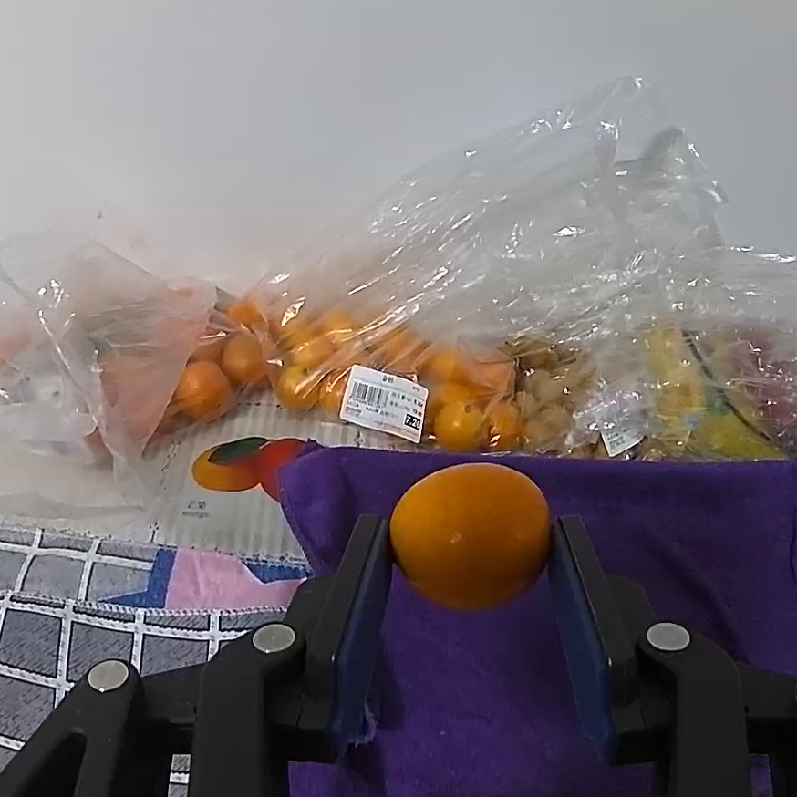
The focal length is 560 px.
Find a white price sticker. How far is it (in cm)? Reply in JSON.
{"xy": [388, 403], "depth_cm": 35.0}
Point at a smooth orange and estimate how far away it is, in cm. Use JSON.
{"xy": [470, 531], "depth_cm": 10.6}
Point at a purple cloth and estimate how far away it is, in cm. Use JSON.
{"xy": [480, 758], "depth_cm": 22.4}
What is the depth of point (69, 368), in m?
0.20
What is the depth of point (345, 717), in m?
0.07
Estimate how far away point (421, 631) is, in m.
0.27
